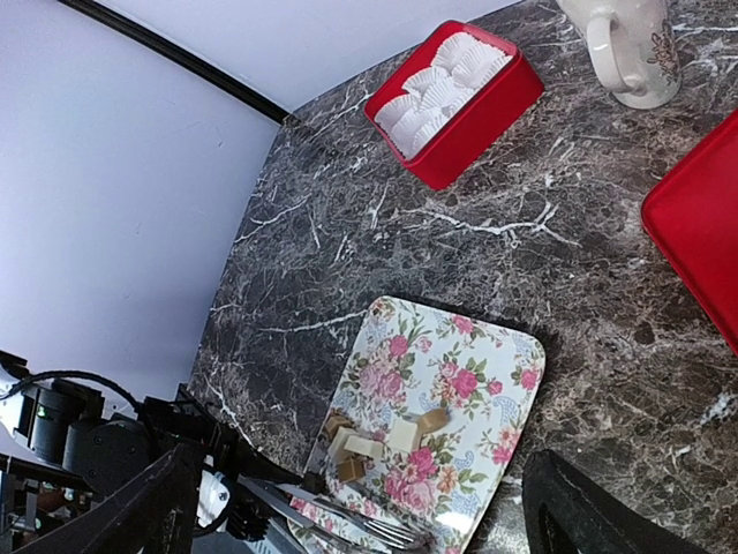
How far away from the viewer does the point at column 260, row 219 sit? 80.5 cm
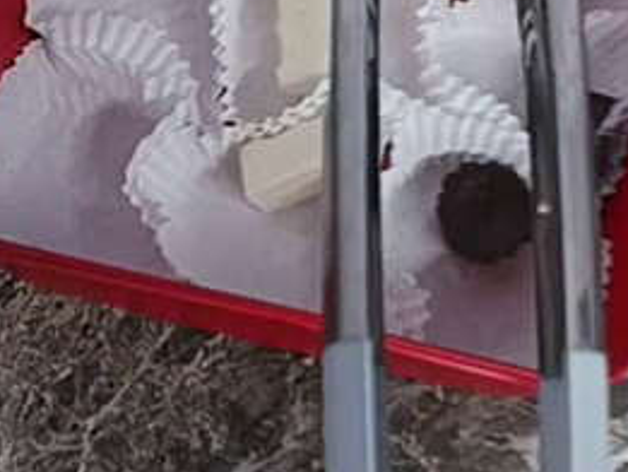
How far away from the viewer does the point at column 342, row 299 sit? 6.9 cm
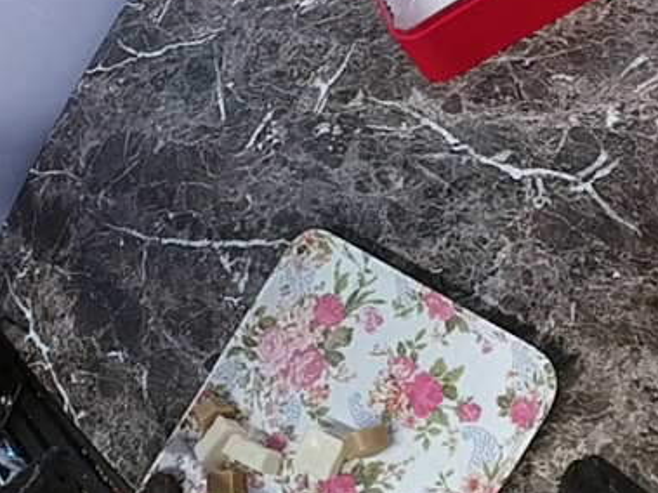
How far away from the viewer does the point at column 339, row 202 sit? 42.9 cm
